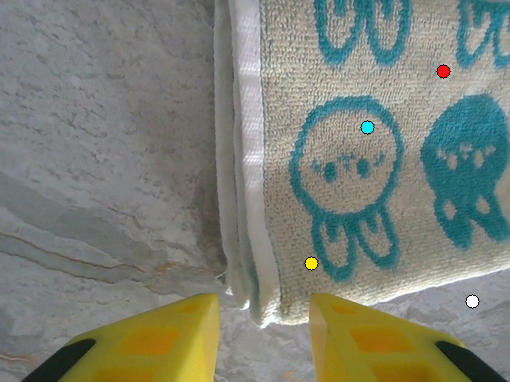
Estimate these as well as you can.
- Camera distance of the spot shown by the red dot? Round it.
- 12 centimetres
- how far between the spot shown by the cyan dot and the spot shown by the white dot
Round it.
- 13 centimetres
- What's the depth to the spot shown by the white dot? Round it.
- 17 centimetres
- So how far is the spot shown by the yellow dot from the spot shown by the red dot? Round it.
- 9 centimetres
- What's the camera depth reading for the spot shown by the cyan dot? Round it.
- 12 centimetres
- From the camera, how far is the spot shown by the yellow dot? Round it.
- 11 centimetres
